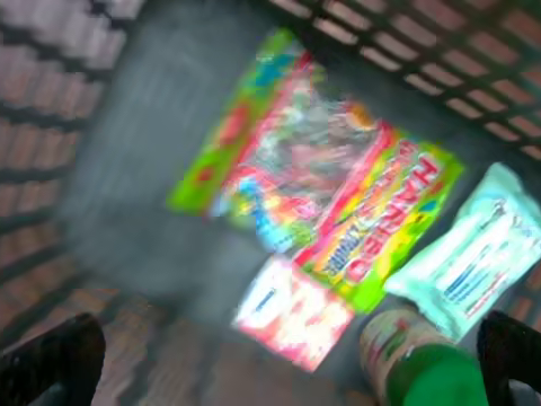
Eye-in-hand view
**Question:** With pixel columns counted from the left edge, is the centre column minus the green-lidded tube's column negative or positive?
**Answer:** negative

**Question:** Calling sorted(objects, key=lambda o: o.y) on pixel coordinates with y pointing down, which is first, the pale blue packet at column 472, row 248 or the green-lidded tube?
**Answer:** the pale blue packet

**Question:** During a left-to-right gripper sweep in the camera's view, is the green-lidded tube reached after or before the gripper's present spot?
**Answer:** after

